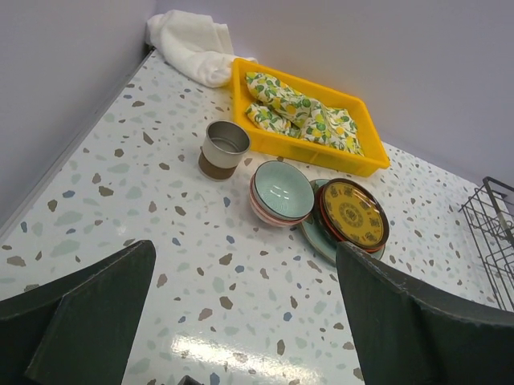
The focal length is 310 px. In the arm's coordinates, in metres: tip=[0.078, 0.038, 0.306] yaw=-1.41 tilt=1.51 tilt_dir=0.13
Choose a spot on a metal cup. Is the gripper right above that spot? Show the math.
Metal cup: pixel (217, 160)
Where the gripper would land: (159, 361)
Error right in the image ≈ 0.032 m
Error up in the image ≈ 0.290 m
Image right, in the arm's axes = (cos(yaw), sin(yaw)) = (cos(-1.41), sin(-1.41)) = (0.160, -0.987)
Image up, in the arm's axes = (-sin(yaw), cos(yaw)) = (0.987, 0.160)
Move = error right × image right + error up × image up = 0.032 × (0.160, -0.987) + 0.290 × (0.987, 0.160) = (0.291, 0.015) m
Target = tip + move = (0.078, 0.038) + (0.291, 0.015) = (0.369, 0.053) m
Length of the move = √(0.291² + 0.015²) = 0.291 m
Lined up (within 0.02 m)? 0.291 ≥ 0.02, so no
